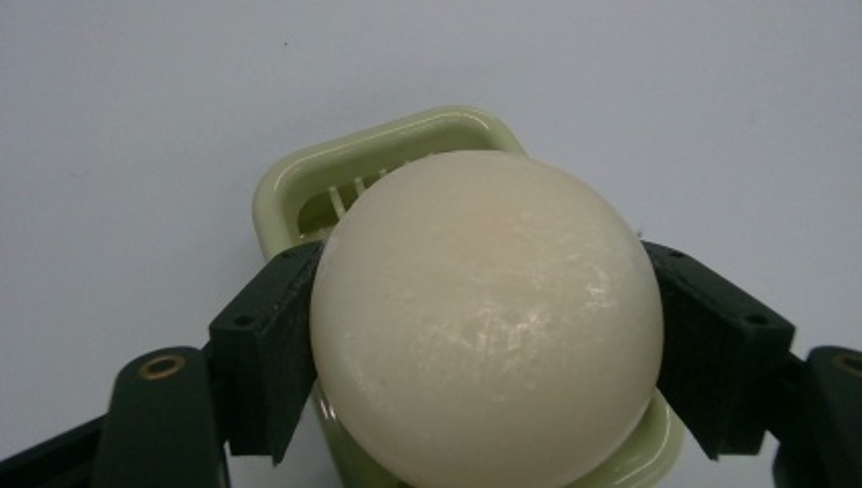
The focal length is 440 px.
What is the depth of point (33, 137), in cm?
16.8
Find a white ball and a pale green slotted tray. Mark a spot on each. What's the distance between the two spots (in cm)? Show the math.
White ball: pixel (486, 303), depth ≈ 6.9 cm
Pale green slotted tray: pixel (316, 181), depth ≈ 13.7 cm
Gap in the image plane ≈ 5.3 cm
Depth gap = 13.7 - 6.9 = 6.8 cm
Distance = √(gap in the image plane² + depth gap²) = √(5.3² + 6.8²) = 8.6 cm
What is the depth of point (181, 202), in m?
0.160
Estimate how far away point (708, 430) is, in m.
0.073
